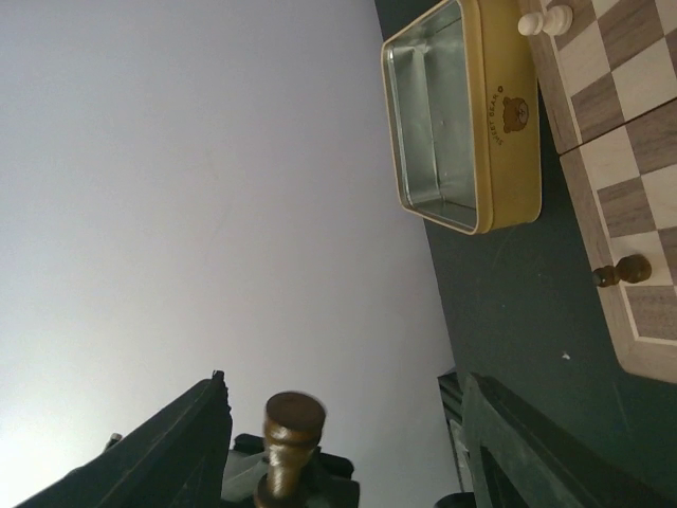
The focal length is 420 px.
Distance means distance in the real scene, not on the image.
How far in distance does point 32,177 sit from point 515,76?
625 millimetres

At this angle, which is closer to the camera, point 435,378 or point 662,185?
point 662,185

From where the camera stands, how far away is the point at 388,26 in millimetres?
555

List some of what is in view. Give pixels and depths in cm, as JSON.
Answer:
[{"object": "lone dark pawn", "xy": [623, 271], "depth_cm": 22.6}]

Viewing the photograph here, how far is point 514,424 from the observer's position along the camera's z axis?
0.222 feet

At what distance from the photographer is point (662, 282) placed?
0.217m

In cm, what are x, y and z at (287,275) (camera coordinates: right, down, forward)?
(-7.2, 3.1, 63.3)

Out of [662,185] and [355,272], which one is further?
[355,272]

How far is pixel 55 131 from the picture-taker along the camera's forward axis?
0.584 metres

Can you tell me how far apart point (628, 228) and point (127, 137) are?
616 millimetres

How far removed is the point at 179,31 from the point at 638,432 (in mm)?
718

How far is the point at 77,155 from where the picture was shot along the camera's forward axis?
58.9 cm

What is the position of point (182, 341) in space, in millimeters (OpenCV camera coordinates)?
(-223, 127, 607)

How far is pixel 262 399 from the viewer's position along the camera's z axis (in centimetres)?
62.5

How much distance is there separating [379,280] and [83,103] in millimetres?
509

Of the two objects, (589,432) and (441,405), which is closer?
(589,432)

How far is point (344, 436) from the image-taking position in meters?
0.645

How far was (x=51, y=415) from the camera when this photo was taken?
0.578 metres
